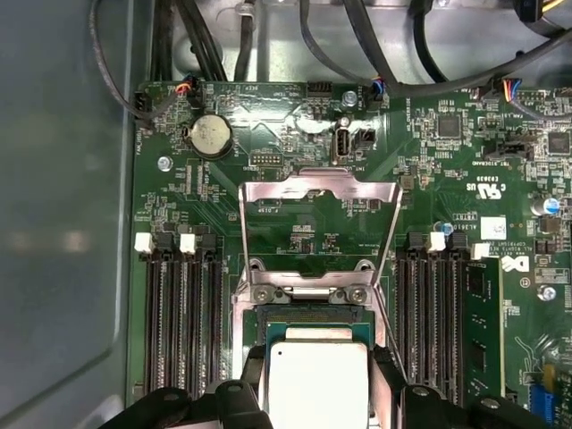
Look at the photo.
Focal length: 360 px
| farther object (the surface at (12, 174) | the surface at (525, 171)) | the surface at (525, 171) |
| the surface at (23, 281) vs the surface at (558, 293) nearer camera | the surface at (23, 281) |
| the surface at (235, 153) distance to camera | 18.2 centimetres |
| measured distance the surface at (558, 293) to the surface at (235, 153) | 18.0 centimetres |
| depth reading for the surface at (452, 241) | 16.2 centimetres |
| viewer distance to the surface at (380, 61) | 14.8 centimetres |
